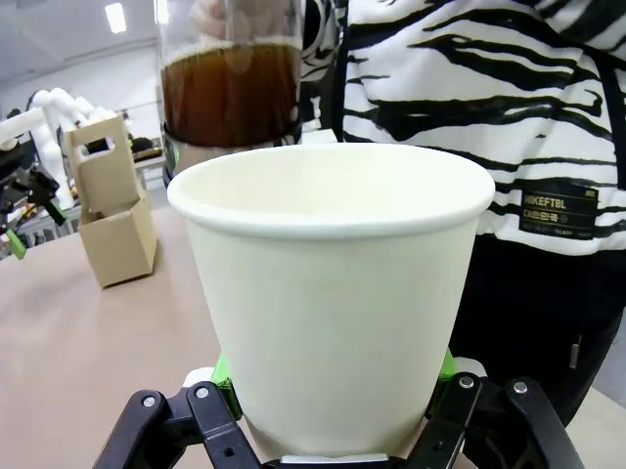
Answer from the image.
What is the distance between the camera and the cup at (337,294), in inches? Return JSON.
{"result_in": 2.5}
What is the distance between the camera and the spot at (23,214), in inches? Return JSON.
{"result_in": 68.6}
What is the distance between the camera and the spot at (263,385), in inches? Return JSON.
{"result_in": 3.2}
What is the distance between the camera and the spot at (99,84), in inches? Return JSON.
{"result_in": 191.6}
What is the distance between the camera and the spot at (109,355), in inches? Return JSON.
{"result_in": 11.8}
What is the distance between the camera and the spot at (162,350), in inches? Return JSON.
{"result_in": 12.0}
